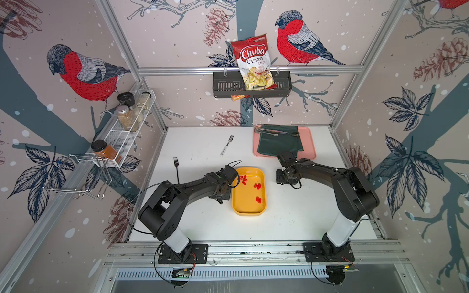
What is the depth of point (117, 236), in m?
0.807
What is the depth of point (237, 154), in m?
1.079
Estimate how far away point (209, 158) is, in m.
1.061
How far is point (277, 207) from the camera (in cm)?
88.3
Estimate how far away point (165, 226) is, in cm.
44.4
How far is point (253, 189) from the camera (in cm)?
93.3
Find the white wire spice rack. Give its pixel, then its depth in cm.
(126, 126), 75.0 cm
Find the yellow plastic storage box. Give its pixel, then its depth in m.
(249, 198), 0.897 m
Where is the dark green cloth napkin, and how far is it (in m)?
(269, 144), 1.128 m
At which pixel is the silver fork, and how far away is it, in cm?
(232, 137), 116.2 cm
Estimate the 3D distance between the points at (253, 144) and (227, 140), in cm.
17.4
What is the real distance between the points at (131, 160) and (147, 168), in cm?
16.8
